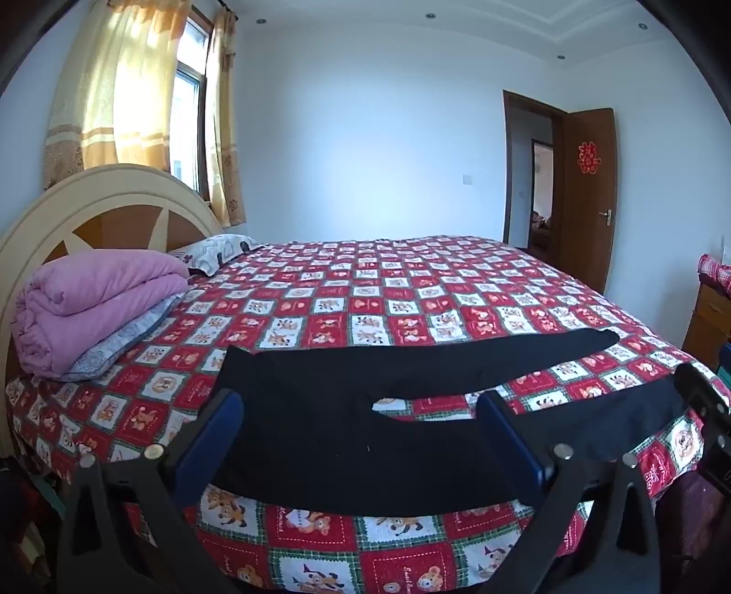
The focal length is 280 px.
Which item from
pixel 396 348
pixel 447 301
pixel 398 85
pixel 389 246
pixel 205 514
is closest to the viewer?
pixel 205 514

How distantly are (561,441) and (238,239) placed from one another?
1436 mm

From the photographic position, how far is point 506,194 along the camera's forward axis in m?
2.229

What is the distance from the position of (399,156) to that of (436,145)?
0.353 meters

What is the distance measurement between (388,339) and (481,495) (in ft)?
1.199

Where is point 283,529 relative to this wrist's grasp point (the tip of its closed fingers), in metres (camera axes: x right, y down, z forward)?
(-0.076, 0.189, 0.087)

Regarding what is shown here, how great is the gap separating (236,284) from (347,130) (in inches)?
69.78

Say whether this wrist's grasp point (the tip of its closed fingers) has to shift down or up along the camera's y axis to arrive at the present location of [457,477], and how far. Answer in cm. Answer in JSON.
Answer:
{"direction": "down", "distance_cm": 15.1}

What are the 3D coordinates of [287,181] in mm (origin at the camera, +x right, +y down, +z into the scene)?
(-582, -1084, 2094)

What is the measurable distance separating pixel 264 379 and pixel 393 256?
896 millimetres

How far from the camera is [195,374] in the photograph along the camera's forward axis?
0.436 m

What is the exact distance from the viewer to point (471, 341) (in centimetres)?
53.6

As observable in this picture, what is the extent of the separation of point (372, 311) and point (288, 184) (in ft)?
6.142

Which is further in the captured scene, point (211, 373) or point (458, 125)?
point (458, 125)

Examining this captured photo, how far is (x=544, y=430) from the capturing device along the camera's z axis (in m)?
0.293

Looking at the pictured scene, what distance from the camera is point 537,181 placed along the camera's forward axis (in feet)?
11.318

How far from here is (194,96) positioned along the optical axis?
1.193m

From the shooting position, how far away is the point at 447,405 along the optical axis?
0.379 metres

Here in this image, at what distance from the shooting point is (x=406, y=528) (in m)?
0.220

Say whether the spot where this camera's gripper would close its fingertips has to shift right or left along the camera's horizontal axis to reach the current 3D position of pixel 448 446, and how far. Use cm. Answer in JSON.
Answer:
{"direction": "right", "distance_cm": 11.1}

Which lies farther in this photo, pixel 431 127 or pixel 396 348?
pixel 431 127

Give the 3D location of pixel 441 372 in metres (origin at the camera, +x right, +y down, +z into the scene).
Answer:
(0.138, 0.100, 0.442)

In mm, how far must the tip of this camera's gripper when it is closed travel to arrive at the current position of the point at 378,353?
380

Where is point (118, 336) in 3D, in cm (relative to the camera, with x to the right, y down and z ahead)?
(-53.8, 5.6, 45.8)

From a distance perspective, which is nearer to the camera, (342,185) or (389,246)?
(389,246)

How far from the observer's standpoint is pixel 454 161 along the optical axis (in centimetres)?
209.4

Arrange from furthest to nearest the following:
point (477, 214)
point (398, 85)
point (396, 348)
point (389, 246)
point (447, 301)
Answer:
point (477, 214) > point (398, 85) > point (389, 246) > point (447, 301) > point (396, 348)
